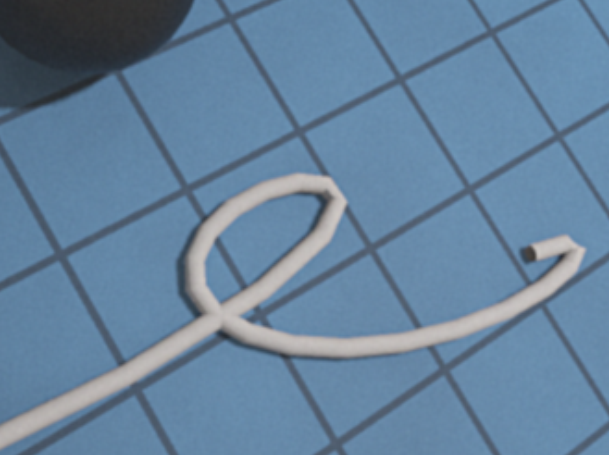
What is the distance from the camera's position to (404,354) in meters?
0.267

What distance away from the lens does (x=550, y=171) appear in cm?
30.0

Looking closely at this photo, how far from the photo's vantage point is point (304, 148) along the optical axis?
0.272 metres

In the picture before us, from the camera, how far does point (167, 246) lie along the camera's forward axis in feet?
0.821

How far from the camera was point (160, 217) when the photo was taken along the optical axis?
9.90 inches

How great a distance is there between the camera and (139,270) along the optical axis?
246 millimetres

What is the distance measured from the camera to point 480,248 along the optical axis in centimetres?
28.4

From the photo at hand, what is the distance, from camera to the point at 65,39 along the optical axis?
21.6cm

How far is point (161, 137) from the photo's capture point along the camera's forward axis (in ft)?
0.845
